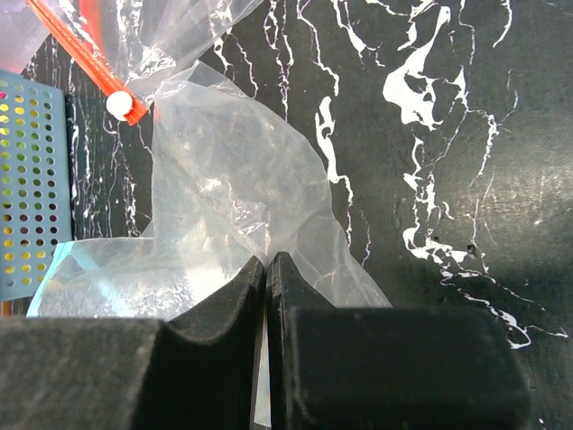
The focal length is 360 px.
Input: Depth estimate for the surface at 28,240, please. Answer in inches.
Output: 16.4 in
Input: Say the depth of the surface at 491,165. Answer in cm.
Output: 15.7 cm
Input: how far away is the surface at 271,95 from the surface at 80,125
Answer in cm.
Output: 32.6 cm
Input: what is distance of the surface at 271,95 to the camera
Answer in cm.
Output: 24.2 cm
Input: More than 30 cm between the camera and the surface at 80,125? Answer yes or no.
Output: Yes
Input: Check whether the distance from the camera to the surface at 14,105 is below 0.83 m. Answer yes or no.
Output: Yes
